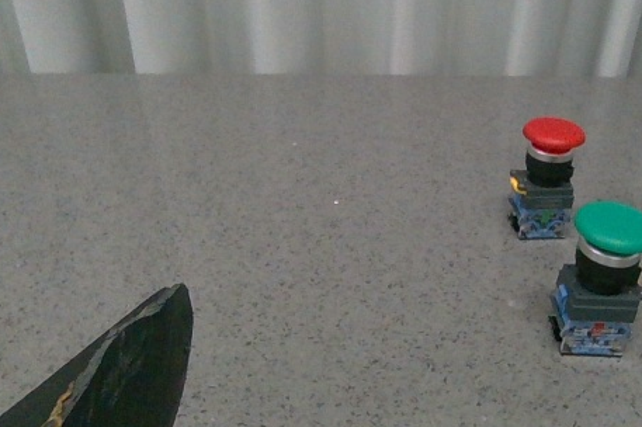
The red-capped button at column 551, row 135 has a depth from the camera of 34.4 centimetres.
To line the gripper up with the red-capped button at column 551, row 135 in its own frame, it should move 10.8 centimetres to the right and 7.9 centimetres down.
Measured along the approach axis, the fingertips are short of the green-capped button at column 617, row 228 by 13.8 centimetres.
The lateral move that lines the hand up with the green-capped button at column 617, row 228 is 11.1 centimetres to the right.
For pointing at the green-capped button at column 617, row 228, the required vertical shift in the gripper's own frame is down.
